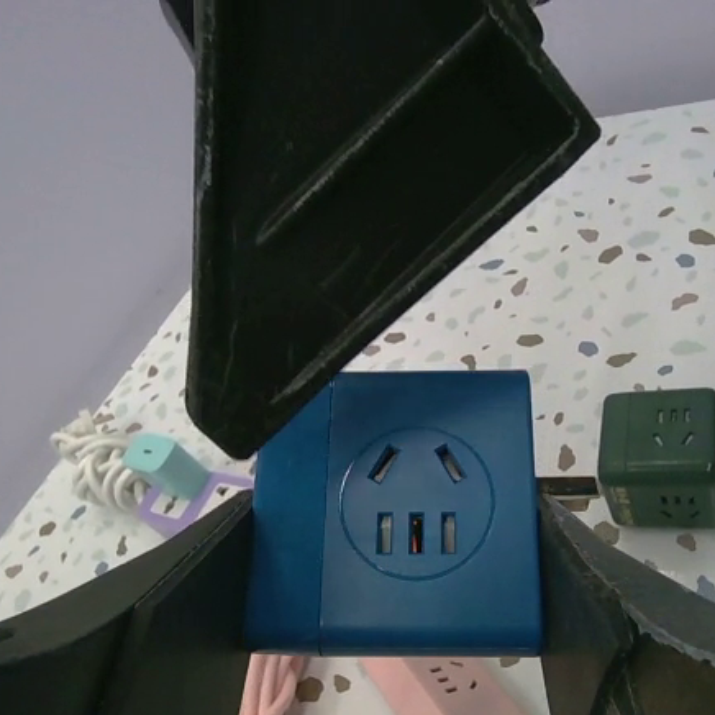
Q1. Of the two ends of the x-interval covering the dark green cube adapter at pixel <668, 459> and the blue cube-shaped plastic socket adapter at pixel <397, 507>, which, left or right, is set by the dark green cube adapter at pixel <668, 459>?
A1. right

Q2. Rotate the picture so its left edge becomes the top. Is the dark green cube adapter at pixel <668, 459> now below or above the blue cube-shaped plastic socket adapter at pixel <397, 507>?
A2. below

